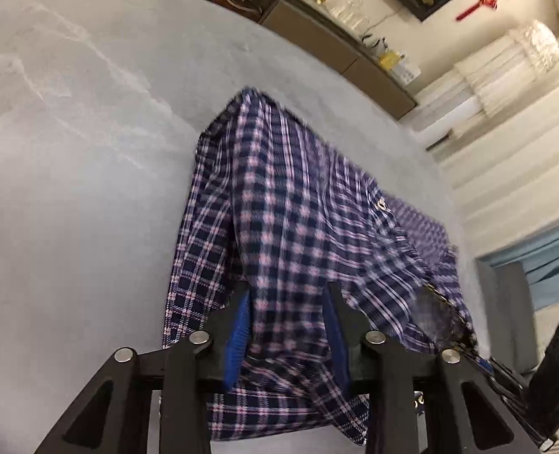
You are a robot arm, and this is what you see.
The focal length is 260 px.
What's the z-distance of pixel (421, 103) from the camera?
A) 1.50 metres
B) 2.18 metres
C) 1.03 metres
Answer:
A
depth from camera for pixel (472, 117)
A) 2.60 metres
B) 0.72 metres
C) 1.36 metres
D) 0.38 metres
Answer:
C
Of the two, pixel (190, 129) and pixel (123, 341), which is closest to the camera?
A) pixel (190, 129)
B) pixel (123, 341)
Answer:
B
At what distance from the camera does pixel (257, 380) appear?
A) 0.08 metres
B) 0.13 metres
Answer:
B
